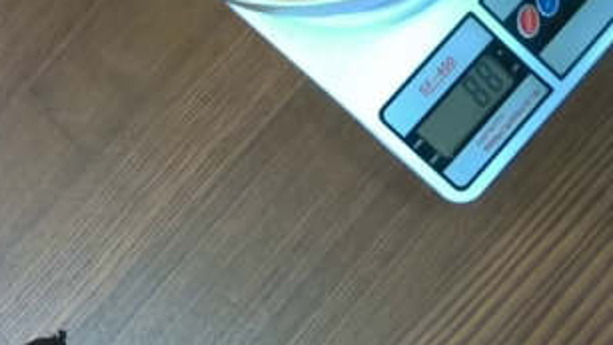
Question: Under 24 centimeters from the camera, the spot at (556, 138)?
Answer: No.

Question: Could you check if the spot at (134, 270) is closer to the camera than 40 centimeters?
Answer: Yes.

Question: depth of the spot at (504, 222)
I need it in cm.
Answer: Roughly 30.9 centimeters.

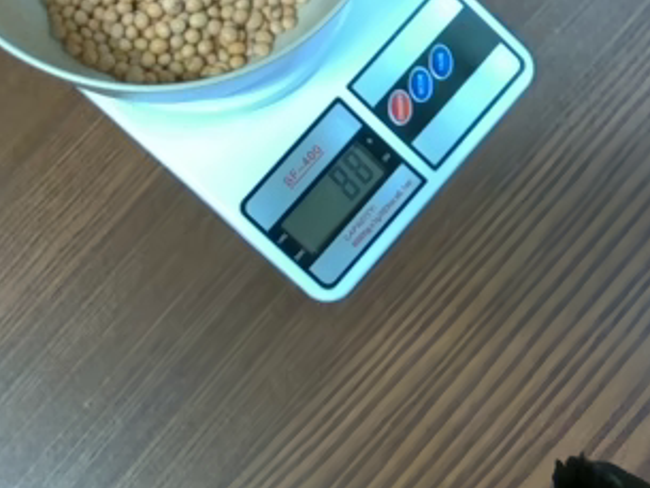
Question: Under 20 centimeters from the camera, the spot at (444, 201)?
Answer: No.

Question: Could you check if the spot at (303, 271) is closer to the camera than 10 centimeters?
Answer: No.

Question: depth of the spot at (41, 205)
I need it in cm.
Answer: Roughly 31.0 centimeters.

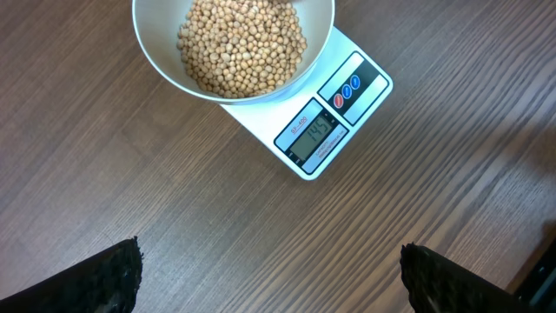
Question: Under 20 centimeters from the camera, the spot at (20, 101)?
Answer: No.

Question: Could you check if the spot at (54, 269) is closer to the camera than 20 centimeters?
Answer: No.

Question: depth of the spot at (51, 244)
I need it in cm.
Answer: Roughly 31.1 centimeters.

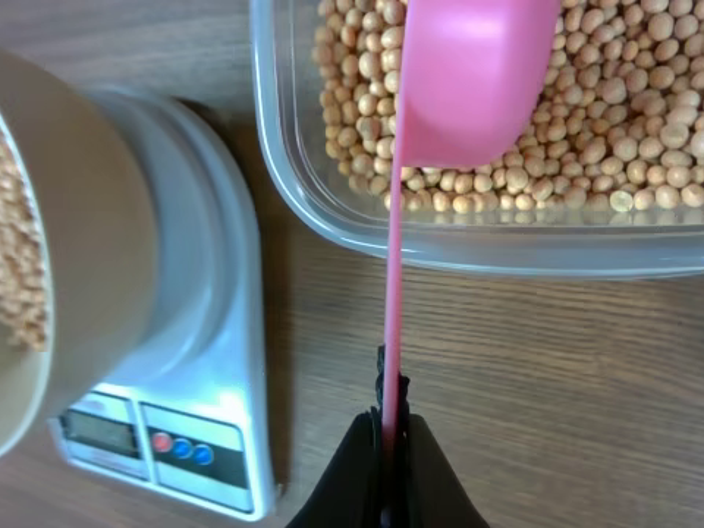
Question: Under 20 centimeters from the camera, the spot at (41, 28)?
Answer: No.

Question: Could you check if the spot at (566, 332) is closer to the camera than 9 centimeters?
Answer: No.

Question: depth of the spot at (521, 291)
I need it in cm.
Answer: Roughly 18.8 centimeters.

